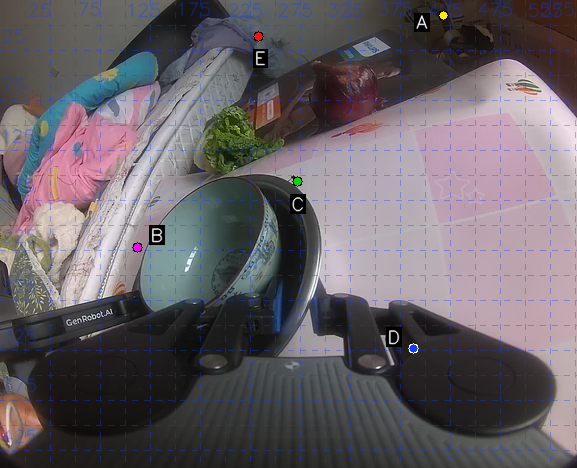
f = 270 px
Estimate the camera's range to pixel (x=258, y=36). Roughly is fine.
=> 110 cm
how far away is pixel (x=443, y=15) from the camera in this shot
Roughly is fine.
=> 85 cm
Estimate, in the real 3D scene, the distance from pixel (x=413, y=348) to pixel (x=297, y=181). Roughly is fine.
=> 22 cm
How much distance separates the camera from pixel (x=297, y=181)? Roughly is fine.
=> 27 cm
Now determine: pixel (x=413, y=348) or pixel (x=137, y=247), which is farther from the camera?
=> pixel (x=137, y=247)
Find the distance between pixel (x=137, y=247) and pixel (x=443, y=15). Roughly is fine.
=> 148 cm
